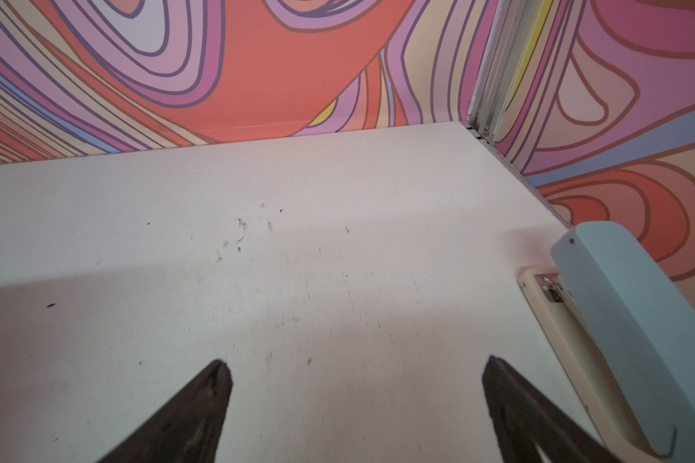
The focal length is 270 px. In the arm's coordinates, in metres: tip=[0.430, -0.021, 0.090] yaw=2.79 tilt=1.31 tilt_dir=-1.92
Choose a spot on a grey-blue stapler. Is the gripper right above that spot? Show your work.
Grey-blue stapler: at (637, 326)
Going straight down, the gripper lands at: (350, 437)
Offset right in the picture ≈ 0.138 m
Offset up in the picture ≈ 0.027 m
Picture right, in the arm's axes = (cos(yaw), sin(yaw)) = (cos(2.79), sin(2.79)) = (-0.939, 0.344)
Picture up, in the arm's axes = (-sin(yaw), cos(yaw)) = (-0.344, -0.939)
Move = offset right × picture right + offset up × picture up = 0.138 × (-0.939, 0.344) + 0.027 × (-0.344, -0.939) = (-0.139, 0.022) m
New position = tip + move = (0.430, -0.021) + (-0.139, 0.022) = (0.291, 0.001) m
Length of the move = √((-0.139)² + 0.022²) = 0.141 m
Lined up (within 0.02 m)? 0.141 ≥ 0.02, so no
